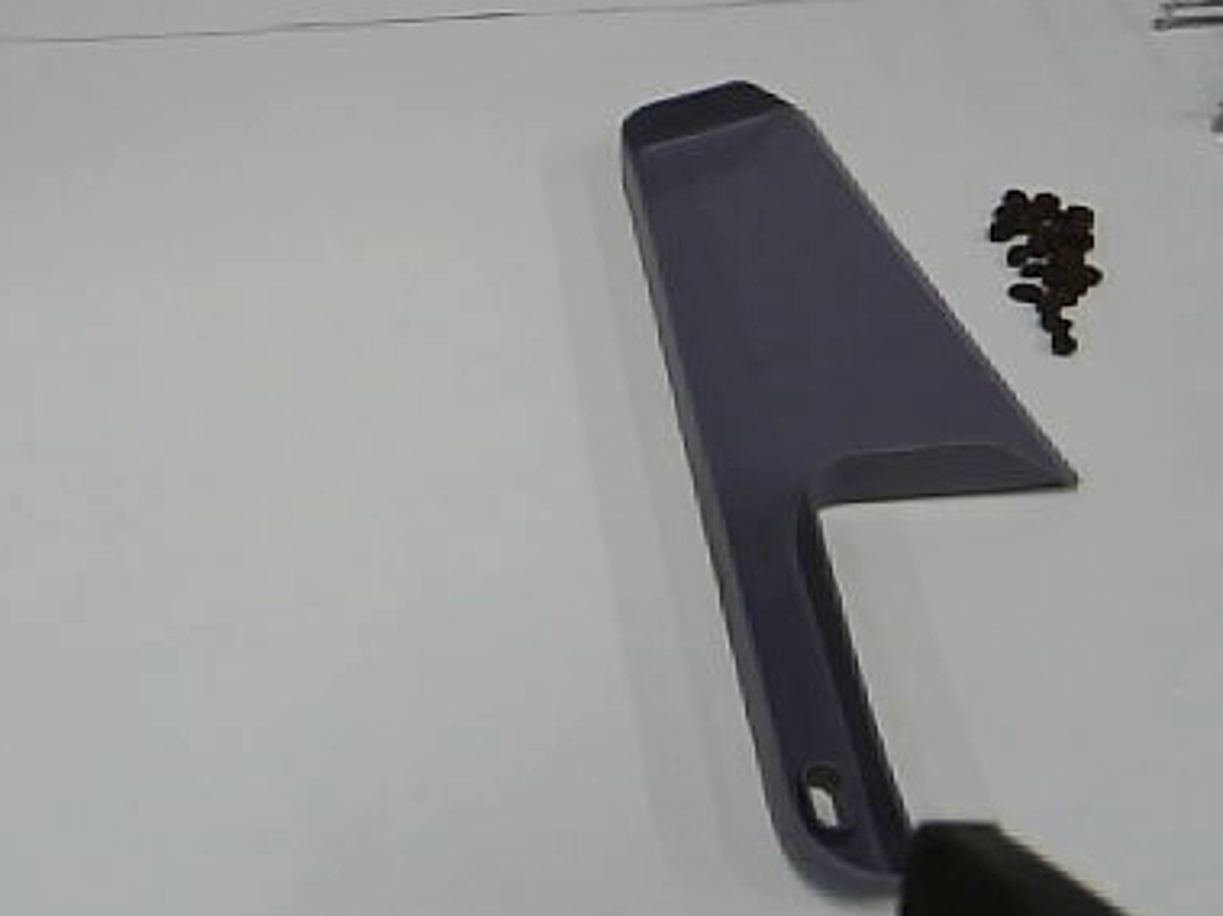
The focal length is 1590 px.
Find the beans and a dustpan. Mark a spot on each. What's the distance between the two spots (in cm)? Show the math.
Beans: at (1047, 262), depth ≈ 54.9 cm
Dustpan: at (821, 372), depth ≈ 51.4 cm
Gap across the image ≈ 9.5 cm
Depth gap = 54.9 − 51.4 = 3.5 cm
Straight-line distance = √(gap across the image² + depth gap²) = √(9.5² + 3.5²) = 10.1 cm
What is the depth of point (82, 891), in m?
0.404
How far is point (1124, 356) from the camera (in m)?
0.516
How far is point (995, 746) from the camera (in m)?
0.419
